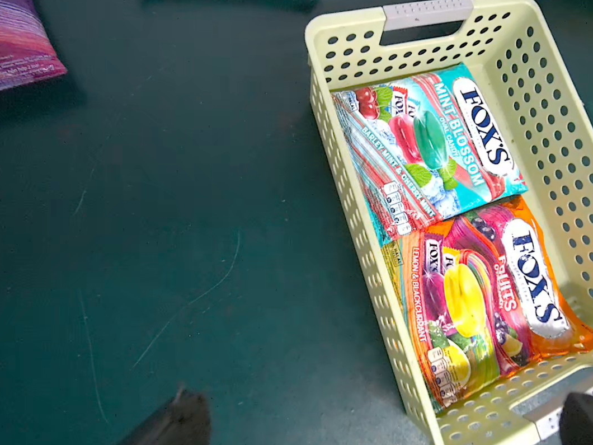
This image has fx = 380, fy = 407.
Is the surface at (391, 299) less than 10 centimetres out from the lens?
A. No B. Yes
A. No
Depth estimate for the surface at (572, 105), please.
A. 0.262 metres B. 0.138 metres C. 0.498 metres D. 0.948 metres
A. 0.262 metres
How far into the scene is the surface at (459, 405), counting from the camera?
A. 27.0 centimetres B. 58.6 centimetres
A. 27.0 centimetres
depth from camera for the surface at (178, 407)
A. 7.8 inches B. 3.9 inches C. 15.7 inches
B. 3.9 inches
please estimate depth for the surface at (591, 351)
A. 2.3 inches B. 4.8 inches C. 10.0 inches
C. 10.0 inches
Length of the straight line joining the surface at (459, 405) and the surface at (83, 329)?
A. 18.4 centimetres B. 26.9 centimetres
B. 26.9 centimetres
